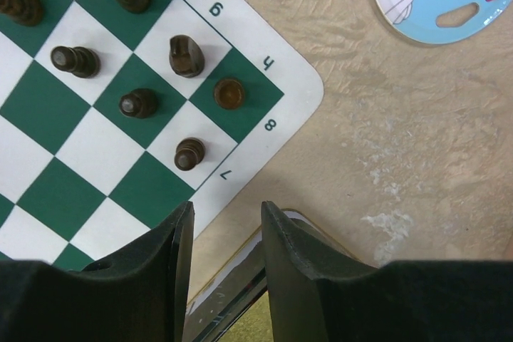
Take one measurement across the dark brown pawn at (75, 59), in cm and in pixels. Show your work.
Actual size ≈ 2.5 cm
Edges: (52, 51), (99, 69)
Size in the image = sqrt((99 - 52)^2 + (69 - 51)^2) = 50 px
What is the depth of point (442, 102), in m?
0.173
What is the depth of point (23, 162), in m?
0.175
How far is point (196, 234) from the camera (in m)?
0.189
